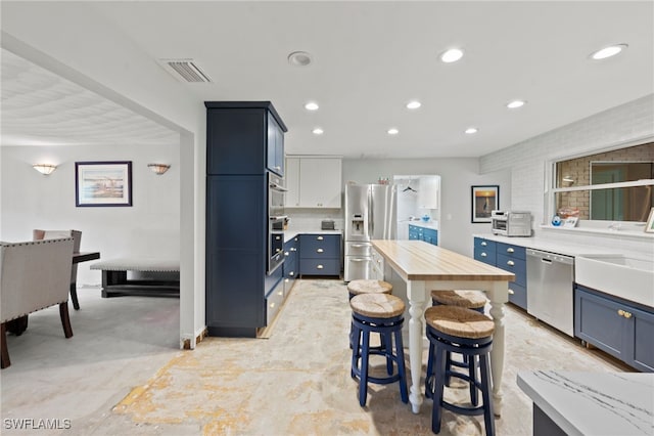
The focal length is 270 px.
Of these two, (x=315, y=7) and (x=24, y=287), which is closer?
(x=315, y=7)

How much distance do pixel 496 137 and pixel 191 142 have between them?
4065mm

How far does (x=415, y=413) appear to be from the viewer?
168cm

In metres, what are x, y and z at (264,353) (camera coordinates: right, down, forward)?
(-0.57, 1.23, 2.41)

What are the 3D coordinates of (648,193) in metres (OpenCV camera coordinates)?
(3.23, -0.24, 2.67)

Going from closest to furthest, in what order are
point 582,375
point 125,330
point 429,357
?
1. point 582,375
2. point 429,357
3. point 125,330

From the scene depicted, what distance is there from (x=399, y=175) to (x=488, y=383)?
174 inches

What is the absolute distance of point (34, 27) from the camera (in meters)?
1.16

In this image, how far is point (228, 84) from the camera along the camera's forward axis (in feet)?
7.46

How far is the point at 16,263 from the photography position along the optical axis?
230 centimetres

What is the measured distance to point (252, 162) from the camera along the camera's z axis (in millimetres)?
2678

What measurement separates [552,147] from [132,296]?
6394 millimetres

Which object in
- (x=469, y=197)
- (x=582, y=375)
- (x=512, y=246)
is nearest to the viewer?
(x=582, y=375)

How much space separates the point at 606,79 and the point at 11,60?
4.55 m

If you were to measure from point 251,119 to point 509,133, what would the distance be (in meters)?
3.49

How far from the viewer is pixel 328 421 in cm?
162

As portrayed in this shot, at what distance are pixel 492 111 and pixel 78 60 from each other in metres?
3.43

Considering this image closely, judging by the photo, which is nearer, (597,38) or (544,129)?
(597,38)

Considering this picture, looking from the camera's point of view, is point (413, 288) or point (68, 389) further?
point (68, 389)

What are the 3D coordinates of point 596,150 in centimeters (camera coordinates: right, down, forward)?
(315, -78, 310)

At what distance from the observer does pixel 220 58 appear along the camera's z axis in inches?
74.7

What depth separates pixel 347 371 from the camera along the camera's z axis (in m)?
2.13

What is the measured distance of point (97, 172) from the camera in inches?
172
